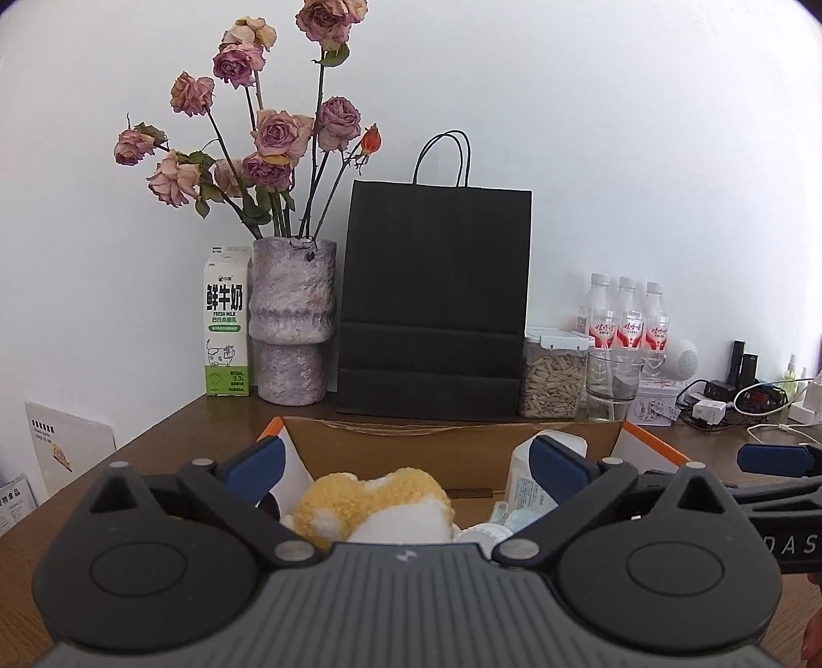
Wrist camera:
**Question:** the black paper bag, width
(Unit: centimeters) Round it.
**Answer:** 25 cm.

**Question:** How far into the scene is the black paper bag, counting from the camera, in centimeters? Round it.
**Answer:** 51 cm.

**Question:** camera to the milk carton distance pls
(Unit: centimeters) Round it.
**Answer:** 52 cm.

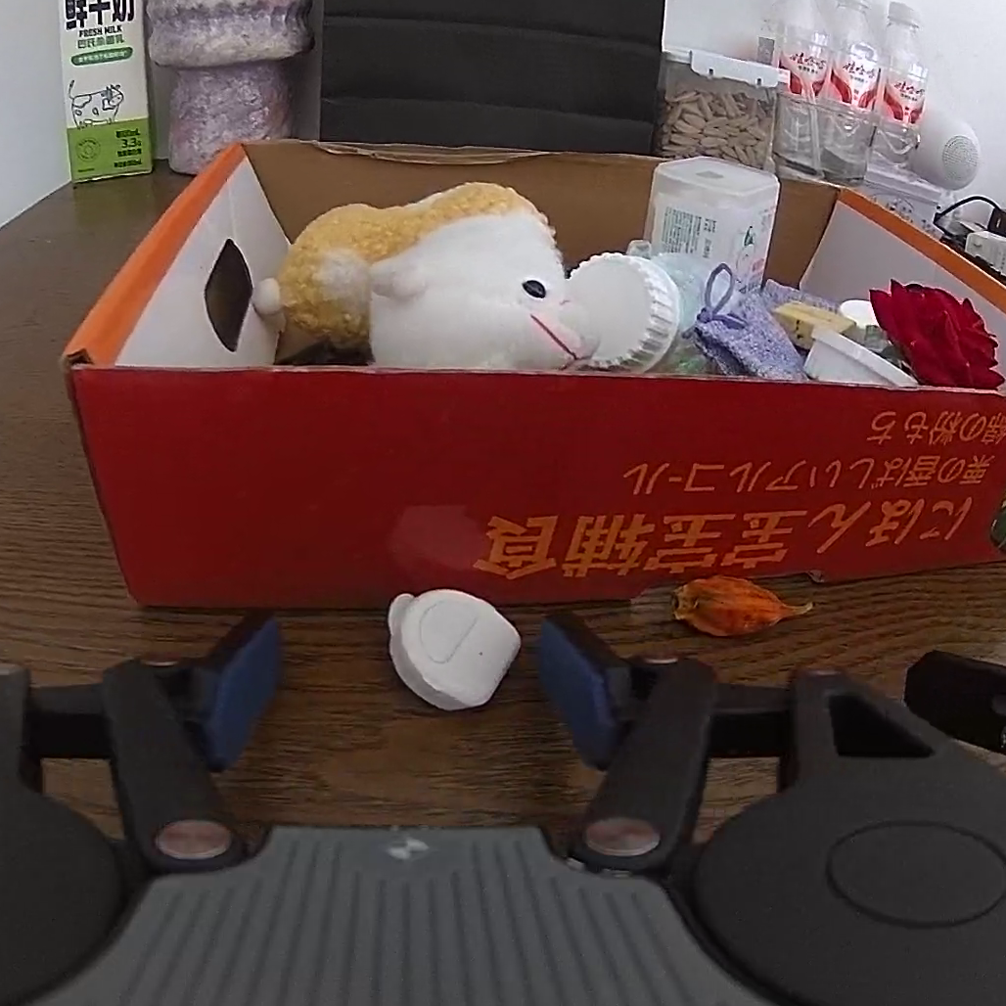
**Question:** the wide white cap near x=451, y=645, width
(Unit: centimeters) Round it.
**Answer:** 3 cm.

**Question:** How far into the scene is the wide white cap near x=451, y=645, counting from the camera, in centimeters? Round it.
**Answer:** 16 cm.

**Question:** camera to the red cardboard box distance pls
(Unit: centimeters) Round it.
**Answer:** 15 cm.

